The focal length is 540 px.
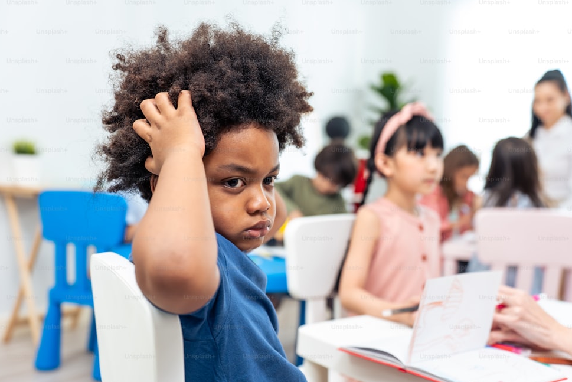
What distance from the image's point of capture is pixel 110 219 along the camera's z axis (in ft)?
7.54

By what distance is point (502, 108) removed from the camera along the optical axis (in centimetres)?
509

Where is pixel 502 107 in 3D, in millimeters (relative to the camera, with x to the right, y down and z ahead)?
(2056, -792, 5091)

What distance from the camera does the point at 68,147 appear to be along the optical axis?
10.8 feet

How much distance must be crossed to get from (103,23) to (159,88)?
2.95 m

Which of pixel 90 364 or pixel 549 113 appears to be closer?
pixel 90 364

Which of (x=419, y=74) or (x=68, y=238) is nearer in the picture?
(x=68, y=238)

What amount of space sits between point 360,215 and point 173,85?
89 cm

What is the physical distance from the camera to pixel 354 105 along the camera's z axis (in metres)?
5.64

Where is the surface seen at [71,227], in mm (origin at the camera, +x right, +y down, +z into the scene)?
(-969, 163, 2428)

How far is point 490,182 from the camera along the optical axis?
2598 millimetres

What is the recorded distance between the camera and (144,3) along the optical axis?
11.6 feet

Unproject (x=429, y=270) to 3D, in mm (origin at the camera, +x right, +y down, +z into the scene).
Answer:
(432, 240, 1613)

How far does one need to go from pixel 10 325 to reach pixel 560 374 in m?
2.89

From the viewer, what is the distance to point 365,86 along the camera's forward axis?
5.73m

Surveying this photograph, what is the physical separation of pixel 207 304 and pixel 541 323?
625 mm

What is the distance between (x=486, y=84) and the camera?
5.24 m

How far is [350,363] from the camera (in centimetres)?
89

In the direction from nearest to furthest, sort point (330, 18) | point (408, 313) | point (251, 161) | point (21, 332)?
point (251, 161) < point (408, 313) < point (21, 332) < point (330, 18)

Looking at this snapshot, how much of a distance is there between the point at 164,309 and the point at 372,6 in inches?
228

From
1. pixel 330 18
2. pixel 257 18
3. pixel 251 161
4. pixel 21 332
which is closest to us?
pixel 251 161

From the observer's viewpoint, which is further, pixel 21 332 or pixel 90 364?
pixel 21 332

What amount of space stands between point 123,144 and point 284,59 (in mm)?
269
